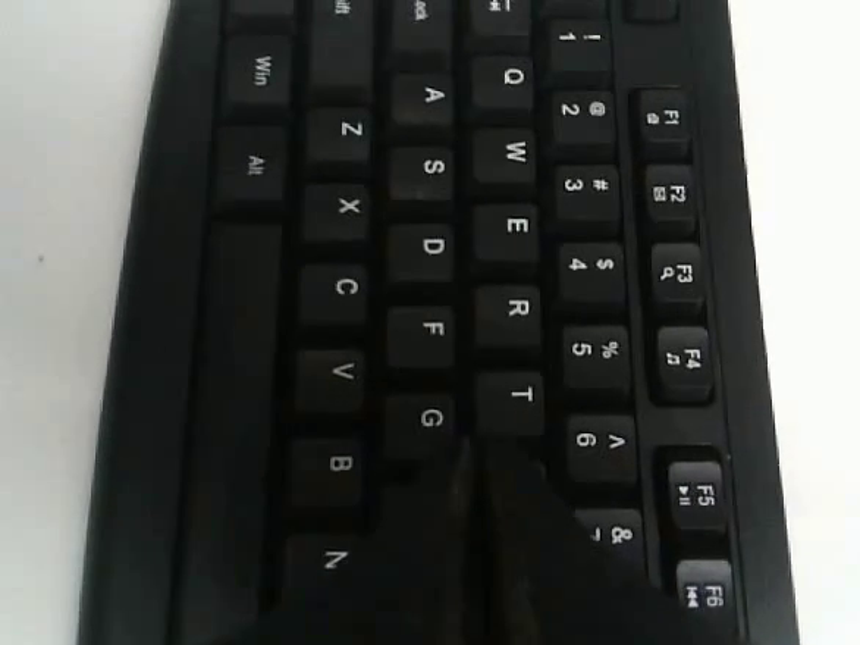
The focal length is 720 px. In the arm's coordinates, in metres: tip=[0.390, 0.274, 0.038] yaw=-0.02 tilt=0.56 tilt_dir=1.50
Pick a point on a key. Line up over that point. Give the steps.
Key: at (341, 22)
Going straight down, the gripper lands at: (469, 516)
Error right in the image ~ -0.033 m
Error up in the image ~ 0.112 m
Image right, in the arm's axes = (cos(yaw), sin(yaw)) = (cos(-0.02), sin(-0.02)) = (1.000, -0.020)
Image up, in the arm's axes = (-sin(yaw), cos(yaw)) = (0.020, 1.000)
Move = error right * image right + error up * image up = -0.033 * (1.000, -0.020) + 0.112 * (0.020, 1.000) = (-0.031, 0.113) m
Target = tip + move = (0.390, 0.274) + (-0.031, 0.113) = (0.359, 0.387) m
Length of the move = sqrt((-0.031)**2 + 0.113**2) = 0.117 m
Lined up already (within 0.02 m)? 0.117 >= 0.02, so no
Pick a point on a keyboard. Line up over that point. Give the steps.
Keyboard: at (429, 221)
Going straight down, the gripper lands at: (469, 516)
Error right in the image ~ -0.010 m
Error up in the image ~ 0.064 m
Image right, in the arm's axes = (cos(yaw), sin(yaw)) = (cos(-0.02), sin(-0.02)) = (1.000, -0.020)
Image up, in the arm's axes = (-sin(yaw), cos(yaw)) = (0.020, 1.000)
Move = error right * image right + error up * image up = -0.010 * (1.000, -0.020) + 0.064 * (0.020, 1.000) = (-0.009, 0.064) m
Target = tip + move = (0.390, 0.274) + (-0.009, 0.064) = (0.381, 0.338) m
Length of the move = sqrt((-0.009)**2 + 0.064**2) = 0.065 m
Lined up already (within 0.02 m)? 0.065 >= 0.02, so no
